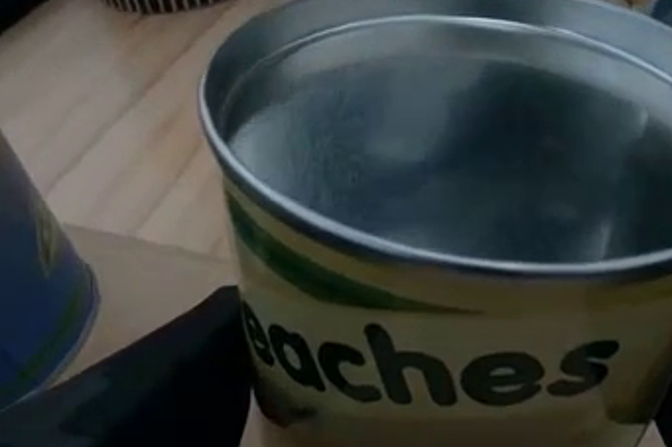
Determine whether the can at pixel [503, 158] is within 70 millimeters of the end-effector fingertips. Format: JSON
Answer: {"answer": true}
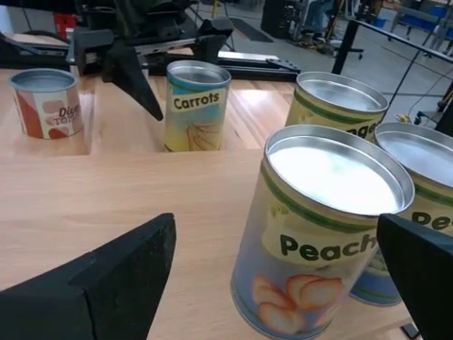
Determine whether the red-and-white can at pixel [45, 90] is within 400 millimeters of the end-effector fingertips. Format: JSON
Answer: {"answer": true}
